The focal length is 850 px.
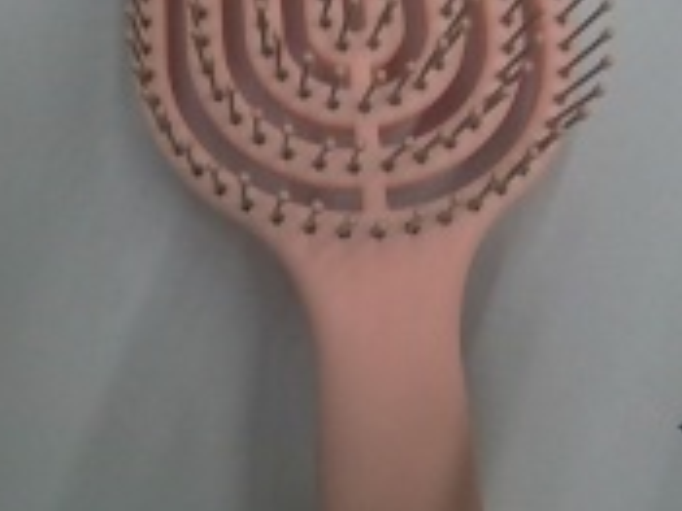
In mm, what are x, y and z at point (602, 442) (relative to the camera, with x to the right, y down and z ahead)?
(41, 30, 145)

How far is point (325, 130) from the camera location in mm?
129

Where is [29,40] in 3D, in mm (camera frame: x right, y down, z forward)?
(-56, -39, 145)

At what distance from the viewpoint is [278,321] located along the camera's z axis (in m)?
0.14

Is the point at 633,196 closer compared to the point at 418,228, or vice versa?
the point at 418,228

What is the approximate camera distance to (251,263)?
0.14m

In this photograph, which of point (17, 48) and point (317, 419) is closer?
point (317, 419)

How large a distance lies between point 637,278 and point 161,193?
0.08 meters

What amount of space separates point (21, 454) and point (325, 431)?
0.05 metres

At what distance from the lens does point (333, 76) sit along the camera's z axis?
0.13 metres

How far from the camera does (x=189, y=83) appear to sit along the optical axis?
13.5cm

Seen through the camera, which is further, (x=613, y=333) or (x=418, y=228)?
(x=613, y=333)

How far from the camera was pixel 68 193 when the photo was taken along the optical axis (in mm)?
143

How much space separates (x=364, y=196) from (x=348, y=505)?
0.04 m

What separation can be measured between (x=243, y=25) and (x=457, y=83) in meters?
0.04

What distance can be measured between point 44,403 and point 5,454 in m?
0.01

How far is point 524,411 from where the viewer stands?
0.14 metres

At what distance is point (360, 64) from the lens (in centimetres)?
13.1

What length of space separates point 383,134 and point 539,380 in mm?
49

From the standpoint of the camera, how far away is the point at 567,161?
5.89 inches

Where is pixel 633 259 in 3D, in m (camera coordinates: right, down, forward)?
(0.048, 0.000, 0.149)
